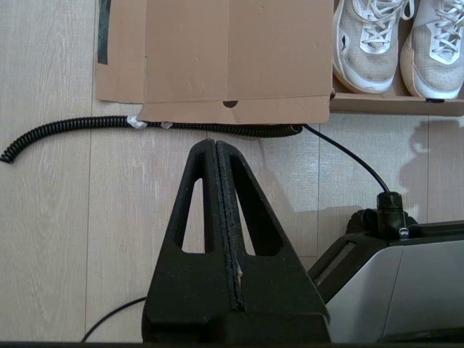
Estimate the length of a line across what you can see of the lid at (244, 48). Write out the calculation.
Actual size ≈ 39.8 cm
Edge pixels: (96, 48), (331, 48)
Size in the image = 331 − 96 = 235 px
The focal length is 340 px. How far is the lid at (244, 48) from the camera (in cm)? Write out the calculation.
Depth = focal length × actual size ÷ size in the image = 340 × 39.8 ÷ 235 = 57.6 cm
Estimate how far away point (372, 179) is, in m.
0.623
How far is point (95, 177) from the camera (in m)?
0.619
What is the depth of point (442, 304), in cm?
38.6
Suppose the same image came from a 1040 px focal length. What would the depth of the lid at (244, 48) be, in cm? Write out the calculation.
Depth = focal length × actual size ÷ size in the image = 1040 × 39.8 ÷ 235 = 176.1 cm
